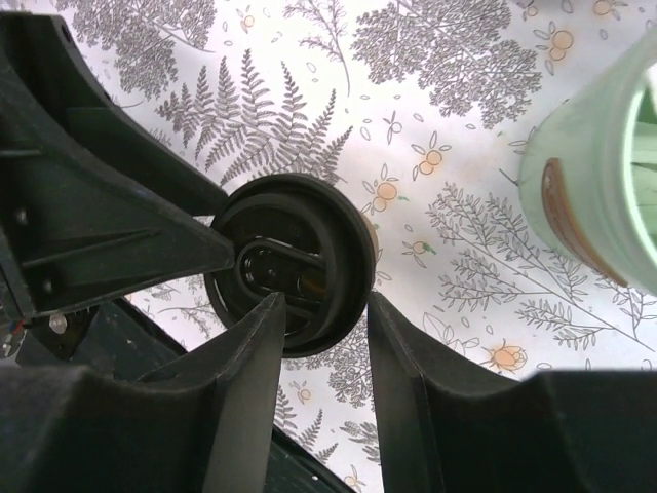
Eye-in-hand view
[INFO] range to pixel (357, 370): 29.0 cm.
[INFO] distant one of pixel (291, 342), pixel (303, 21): Pixel (303, 21).
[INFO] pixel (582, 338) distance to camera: 24.5 cm.
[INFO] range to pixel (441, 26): 24.8 cm.
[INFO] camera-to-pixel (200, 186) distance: 22.4 cm.
